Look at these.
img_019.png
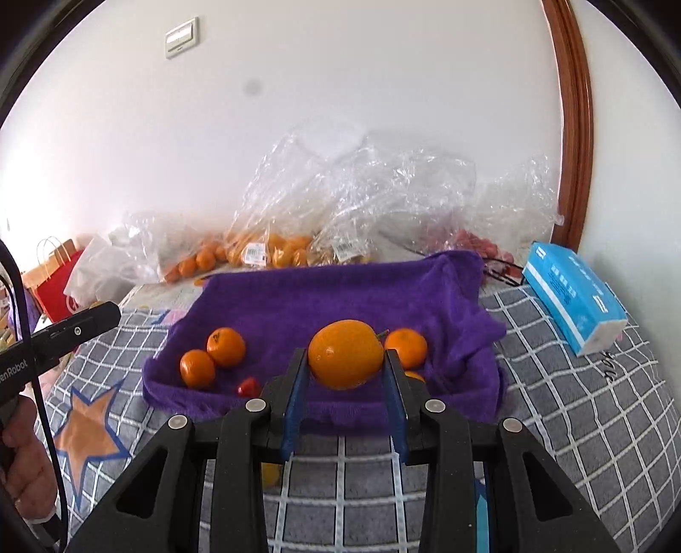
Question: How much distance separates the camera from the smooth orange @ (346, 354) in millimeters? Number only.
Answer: 103

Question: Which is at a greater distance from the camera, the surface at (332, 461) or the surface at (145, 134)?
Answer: surface at (145, 134)

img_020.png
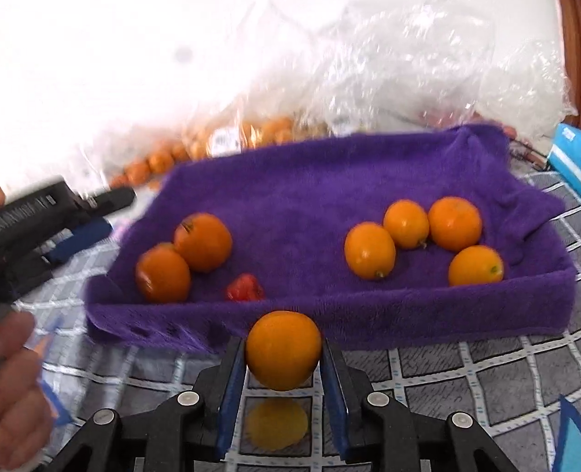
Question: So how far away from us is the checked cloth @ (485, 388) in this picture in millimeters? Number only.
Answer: 106

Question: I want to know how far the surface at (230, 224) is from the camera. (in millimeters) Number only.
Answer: 253

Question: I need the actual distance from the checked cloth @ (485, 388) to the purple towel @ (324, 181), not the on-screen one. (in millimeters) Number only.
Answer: 227

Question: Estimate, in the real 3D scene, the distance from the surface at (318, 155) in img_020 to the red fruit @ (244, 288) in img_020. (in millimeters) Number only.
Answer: 179

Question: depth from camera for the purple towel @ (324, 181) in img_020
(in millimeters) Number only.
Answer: 278

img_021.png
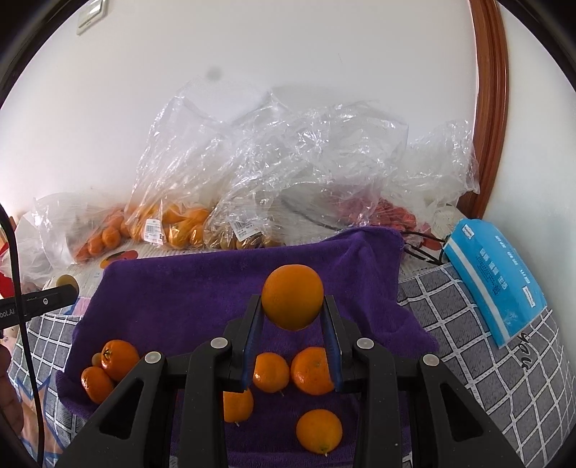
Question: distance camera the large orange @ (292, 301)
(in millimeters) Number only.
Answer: 102

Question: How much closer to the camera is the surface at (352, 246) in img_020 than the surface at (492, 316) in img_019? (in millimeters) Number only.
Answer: 114

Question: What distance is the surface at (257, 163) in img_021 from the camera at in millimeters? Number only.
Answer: 253

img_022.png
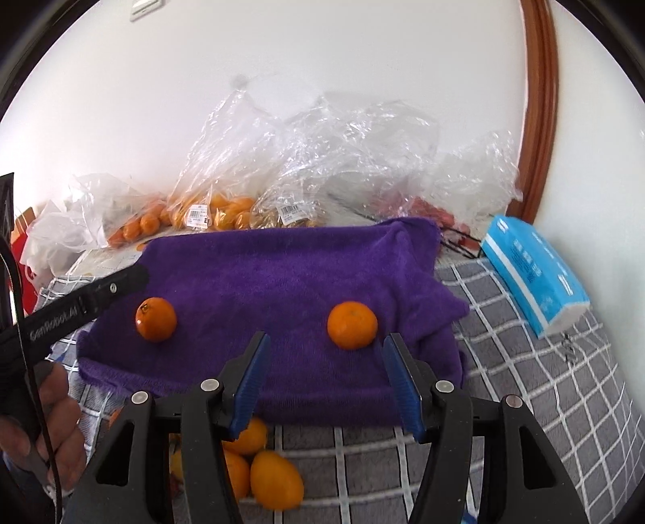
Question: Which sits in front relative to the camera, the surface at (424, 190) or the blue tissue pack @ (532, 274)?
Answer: blue tissue pack @ (532, 274)

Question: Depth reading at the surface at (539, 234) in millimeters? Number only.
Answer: 242

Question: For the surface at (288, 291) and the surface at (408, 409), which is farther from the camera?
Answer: surface at (288, 291)

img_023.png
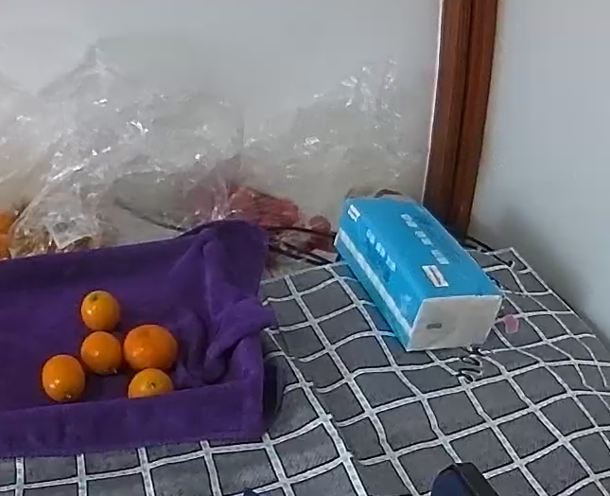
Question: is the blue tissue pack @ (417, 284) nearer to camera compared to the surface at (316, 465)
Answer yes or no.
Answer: No

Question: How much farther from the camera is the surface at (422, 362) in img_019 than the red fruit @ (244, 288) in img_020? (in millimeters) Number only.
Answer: 70

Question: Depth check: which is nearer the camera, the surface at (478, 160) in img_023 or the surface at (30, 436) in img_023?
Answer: surface at (30, 436) in img_023

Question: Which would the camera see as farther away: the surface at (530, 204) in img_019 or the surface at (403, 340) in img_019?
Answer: surface at (530, 204) in img_019

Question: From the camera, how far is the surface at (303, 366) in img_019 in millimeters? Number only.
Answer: 104

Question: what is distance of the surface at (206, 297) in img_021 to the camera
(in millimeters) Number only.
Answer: 232

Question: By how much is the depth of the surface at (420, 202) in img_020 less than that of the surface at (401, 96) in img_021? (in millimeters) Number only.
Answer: 67

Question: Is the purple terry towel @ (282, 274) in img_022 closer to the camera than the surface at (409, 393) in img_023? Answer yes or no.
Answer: Yes

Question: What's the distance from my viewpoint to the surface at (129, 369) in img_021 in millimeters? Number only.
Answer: 139

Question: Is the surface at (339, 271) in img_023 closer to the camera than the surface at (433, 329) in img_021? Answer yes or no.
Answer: No

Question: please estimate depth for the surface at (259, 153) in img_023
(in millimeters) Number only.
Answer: 657

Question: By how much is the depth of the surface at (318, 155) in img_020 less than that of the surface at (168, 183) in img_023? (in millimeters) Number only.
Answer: 262

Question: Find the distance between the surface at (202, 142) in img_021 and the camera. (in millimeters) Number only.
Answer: 278

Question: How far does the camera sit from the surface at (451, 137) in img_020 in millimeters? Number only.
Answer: 257

